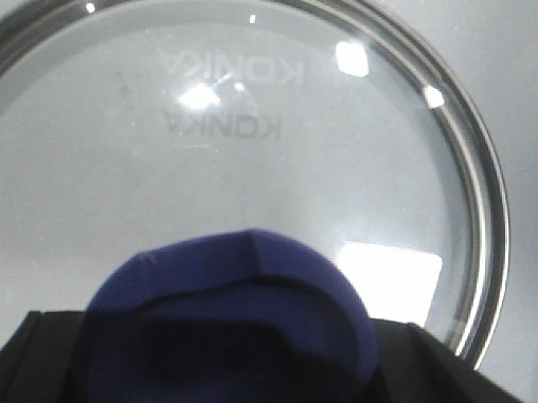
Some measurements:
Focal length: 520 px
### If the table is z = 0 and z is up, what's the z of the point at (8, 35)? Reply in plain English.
Its height is 0 mm.

